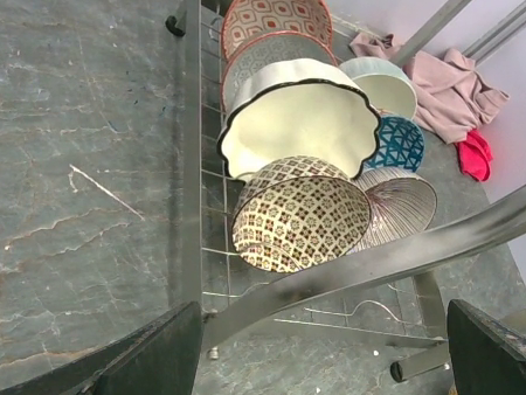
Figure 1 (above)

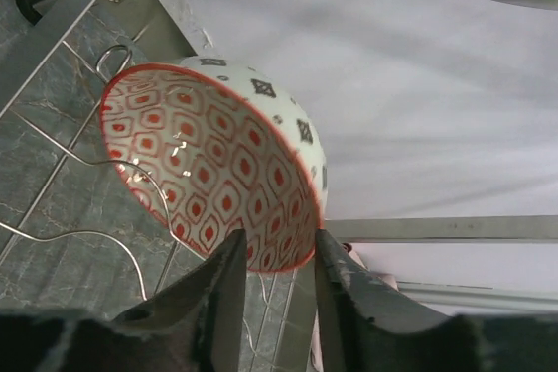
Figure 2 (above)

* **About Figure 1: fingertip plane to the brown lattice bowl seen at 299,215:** 19.0 centimeters
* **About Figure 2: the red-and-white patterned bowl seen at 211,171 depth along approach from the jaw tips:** 3.7 centimeters
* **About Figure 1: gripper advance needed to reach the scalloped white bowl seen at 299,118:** 25.1 centimeters
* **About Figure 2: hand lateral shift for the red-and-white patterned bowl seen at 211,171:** left: 3.0 centimeters
